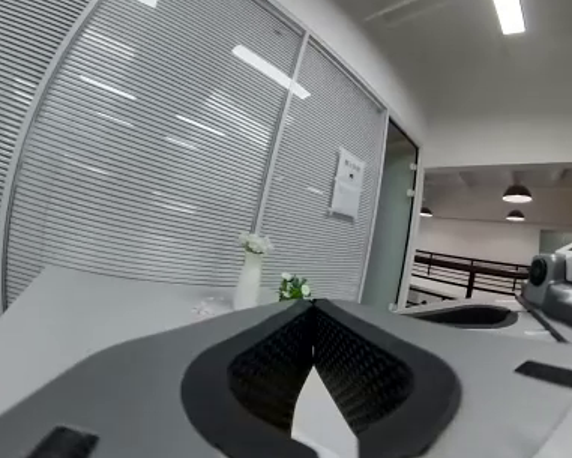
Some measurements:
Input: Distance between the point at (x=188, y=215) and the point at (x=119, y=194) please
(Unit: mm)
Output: approx 315 mm
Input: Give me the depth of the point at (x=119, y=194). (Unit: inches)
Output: 33.1 in from the camera.
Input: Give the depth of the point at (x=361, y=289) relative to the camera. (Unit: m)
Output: Close to 1.958 m.
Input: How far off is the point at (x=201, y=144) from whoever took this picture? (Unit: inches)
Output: Maybe 39.7 in.
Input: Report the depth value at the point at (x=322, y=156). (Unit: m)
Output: Roughly 1.487 m from the viewpoint.
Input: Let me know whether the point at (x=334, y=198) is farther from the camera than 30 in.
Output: Yes.
